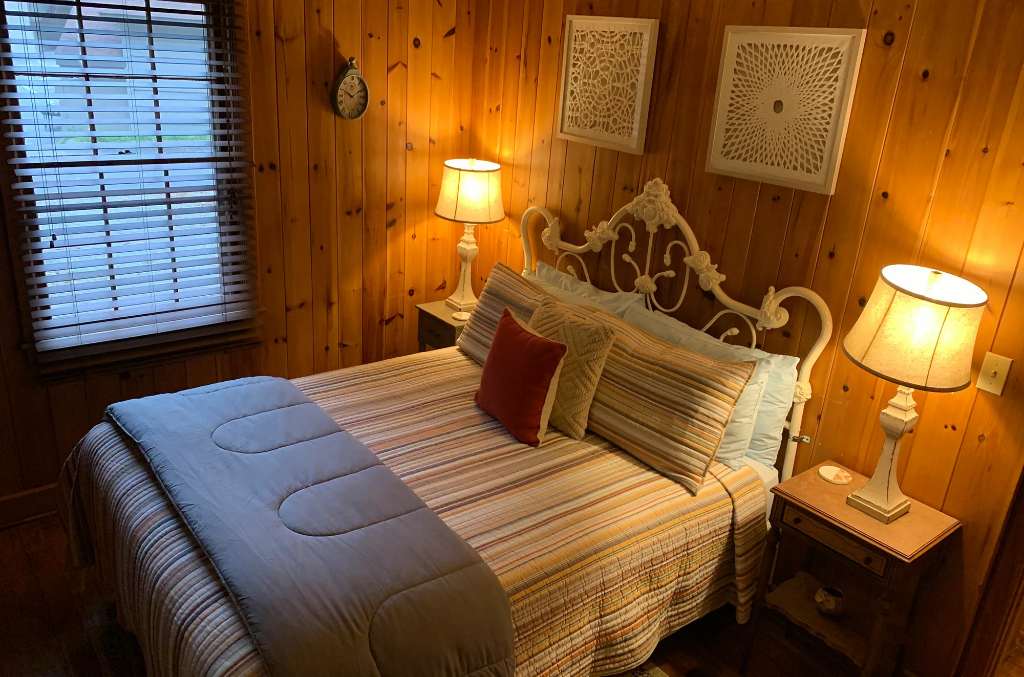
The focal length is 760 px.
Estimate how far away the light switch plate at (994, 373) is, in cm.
216.0
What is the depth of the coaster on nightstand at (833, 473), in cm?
246.5
